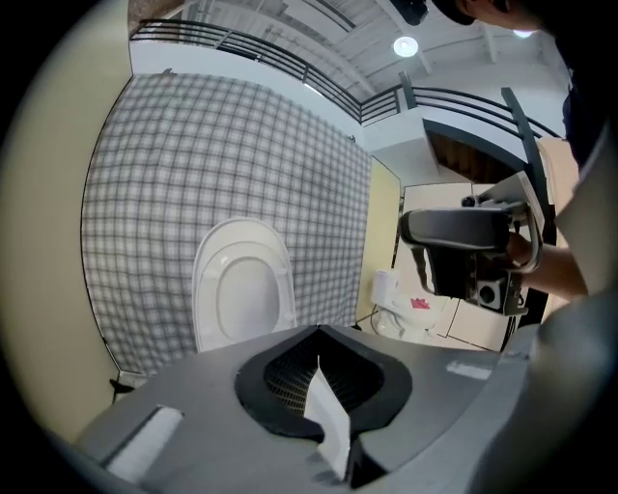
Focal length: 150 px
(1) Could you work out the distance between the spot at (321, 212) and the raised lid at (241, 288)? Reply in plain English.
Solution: My estimate is 65.0 centimetres.
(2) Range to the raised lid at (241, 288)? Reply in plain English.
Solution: Approximately 48.7 centimetres.
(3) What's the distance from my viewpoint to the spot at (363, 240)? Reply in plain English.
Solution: The spot at (363, 240) sits about 126.2 centimetres away.
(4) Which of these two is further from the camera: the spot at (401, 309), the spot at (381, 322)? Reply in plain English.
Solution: That would be the spot at (381, 322).
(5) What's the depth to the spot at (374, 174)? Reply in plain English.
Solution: Around 124.5 centimetres.
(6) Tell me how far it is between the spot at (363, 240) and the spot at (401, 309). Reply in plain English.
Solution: Around 70.0 centimetres, point to point.
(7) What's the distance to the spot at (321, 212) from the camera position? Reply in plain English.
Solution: Around 91.4 centimetres.
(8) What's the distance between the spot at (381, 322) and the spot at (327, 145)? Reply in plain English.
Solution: About 166.7 centimetres, straight-line.
